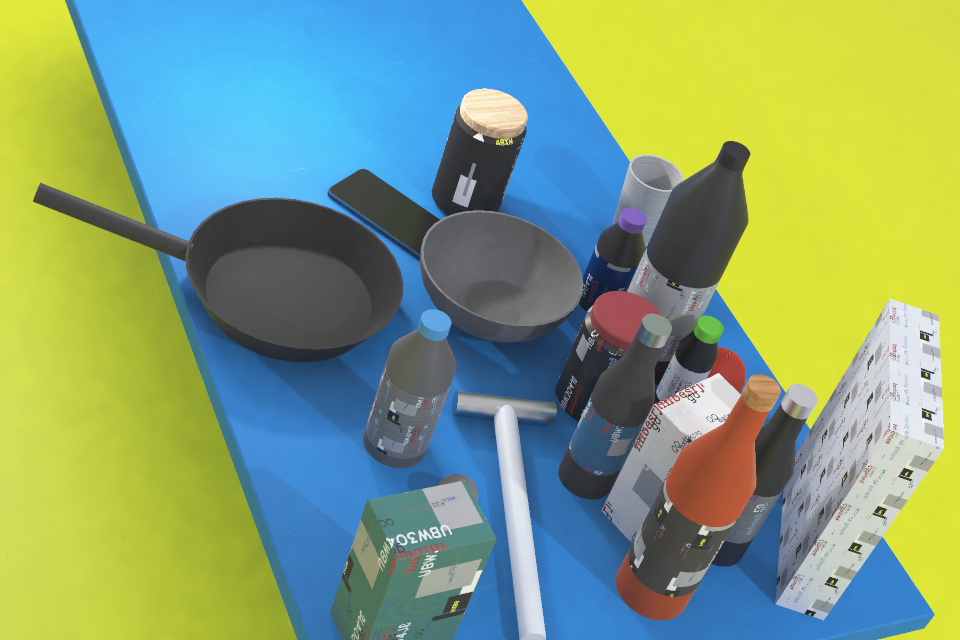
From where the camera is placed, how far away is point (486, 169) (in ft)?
5.983

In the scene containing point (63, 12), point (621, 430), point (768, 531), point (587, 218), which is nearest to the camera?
point (621, 430)

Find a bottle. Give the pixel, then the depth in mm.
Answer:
[691,358], 1670 mm

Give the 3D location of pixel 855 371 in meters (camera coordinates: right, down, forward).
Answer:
(0.383, 0.053, 1.569)

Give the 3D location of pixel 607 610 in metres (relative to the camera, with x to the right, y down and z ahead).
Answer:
(0.125, 0.286, 1.511)

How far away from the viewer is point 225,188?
1.816 meters

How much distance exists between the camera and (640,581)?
1.496 meters

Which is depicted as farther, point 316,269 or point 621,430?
point 316,269

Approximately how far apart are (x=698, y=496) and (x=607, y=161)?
0.756m

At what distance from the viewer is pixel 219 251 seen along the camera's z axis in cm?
172.1

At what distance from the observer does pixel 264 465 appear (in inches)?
60.26

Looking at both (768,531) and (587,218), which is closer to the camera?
(768,531)

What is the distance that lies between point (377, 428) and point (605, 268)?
377 mm

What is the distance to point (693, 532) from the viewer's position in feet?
4.681

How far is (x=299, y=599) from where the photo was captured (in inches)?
56.18

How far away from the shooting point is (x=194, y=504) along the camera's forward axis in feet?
7.328

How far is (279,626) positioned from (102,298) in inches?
26.35

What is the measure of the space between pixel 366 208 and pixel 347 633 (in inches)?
24.20
